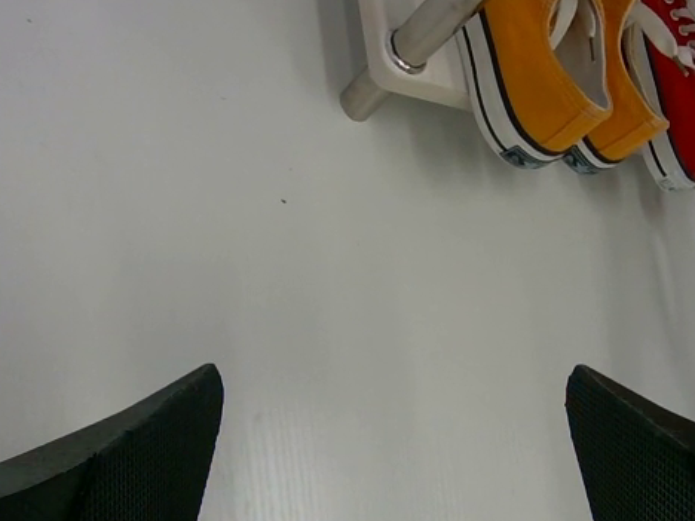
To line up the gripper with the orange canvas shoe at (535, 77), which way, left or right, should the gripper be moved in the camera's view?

right

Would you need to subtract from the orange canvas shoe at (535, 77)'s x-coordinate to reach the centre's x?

yes

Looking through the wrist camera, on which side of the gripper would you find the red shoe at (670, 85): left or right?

right

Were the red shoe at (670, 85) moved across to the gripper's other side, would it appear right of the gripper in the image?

no

